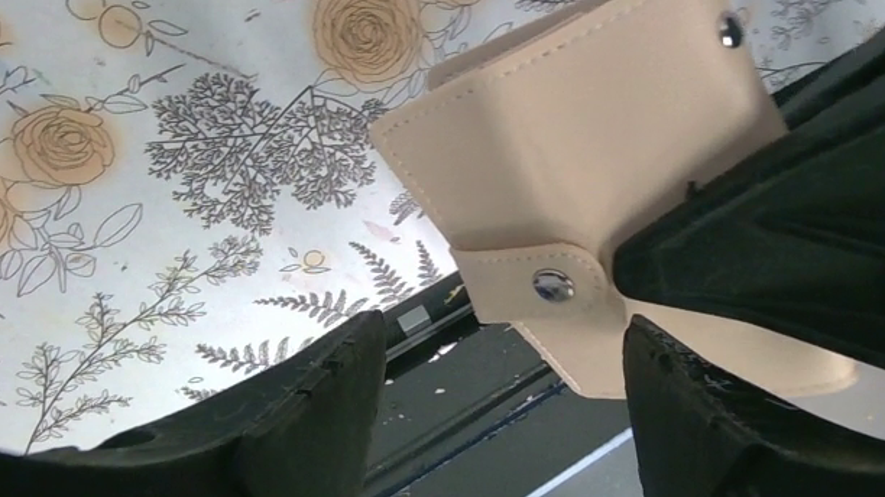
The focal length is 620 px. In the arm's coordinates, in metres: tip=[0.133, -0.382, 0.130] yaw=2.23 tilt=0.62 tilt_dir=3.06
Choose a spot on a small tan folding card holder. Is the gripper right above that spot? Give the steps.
Small tan folding card holder: pixel (597, 110)
Going straight down, the gripper lands at: (482, 304)
Error right in the picture ≈ 0.016 m
Error up in the picture ≈ 0.052 m
Picture right, in the arm's axes = (cos(yaw), sin(yaw)) = (cos(2.23), sin(2.23)) = (-0.612, 0.790)
Picture up, in the arm's axes = (-sin(yaw), cos(yaw)) = (-0.790, -0.612)
Move = error right × picture right + error up × picture up = 0.016 × (-0.612, 0.790) + 0.052 × (-0.790, -0.612) = (-0.051, -0.019) m
New position = tip + move = (0.133, -0.382) + (-0.051, -0.019) = (0.082, -0.401) m
Length of the move = √((-0.051)² + (-0.019)²) = 0.054 m
Lined up (within 0.02 m)? 0.054 ≥ 0.02, so no
